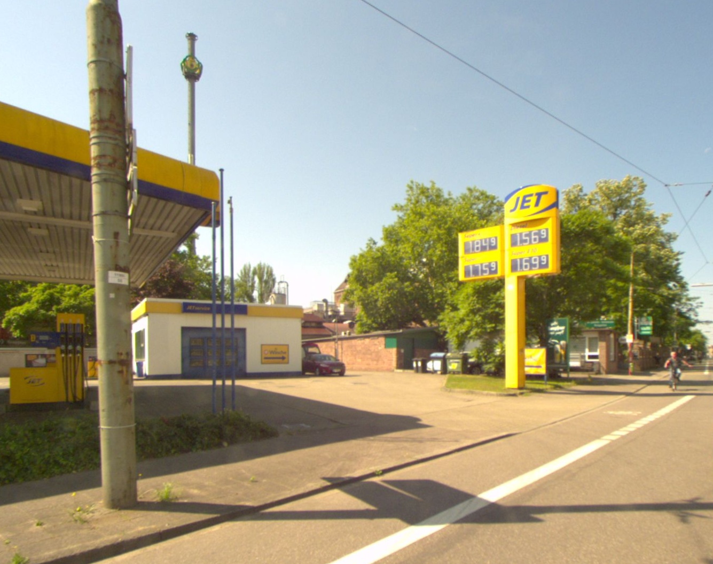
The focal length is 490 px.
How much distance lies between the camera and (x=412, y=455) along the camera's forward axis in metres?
8.02

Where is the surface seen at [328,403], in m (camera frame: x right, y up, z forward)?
(-0.91, -4.02, 15.65)

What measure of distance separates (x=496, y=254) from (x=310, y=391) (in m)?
9.59

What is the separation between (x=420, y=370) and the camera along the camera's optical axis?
33.3 m

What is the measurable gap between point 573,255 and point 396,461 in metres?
24.3

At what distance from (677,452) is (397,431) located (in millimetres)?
5266

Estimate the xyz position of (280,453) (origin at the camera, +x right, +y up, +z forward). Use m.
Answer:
(-1.28, -2.89, 7.92)

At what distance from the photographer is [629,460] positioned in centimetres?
741

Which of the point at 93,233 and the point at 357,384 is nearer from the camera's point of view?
the point at 93,233

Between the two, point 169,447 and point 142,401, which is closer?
point 169,447

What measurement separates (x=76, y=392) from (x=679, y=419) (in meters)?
15.2

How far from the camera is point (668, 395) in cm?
1881

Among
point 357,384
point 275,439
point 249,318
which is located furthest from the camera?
point 249,318

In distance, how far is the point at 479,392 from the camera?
59.6 feet

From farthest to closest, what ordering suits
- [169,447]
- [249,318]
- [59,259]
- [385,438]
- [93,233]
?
[249,318], [59,259], [385,438], [169,447], [93,233]

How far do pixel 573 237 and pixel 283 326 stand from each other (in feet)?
57.2

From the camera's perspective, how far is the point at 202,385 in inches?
901

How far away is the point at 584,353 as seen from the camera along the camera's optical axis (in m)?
36.7

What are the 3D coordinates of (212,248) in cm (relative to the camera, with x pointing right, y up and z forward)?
(-255, 54, 893)

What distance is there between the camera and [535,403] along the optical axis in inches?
640

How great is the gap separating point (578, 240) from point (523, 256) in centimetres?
742

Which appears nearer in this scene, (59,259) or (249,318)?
(59,259)

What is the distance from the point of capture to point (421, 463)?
24.4ft
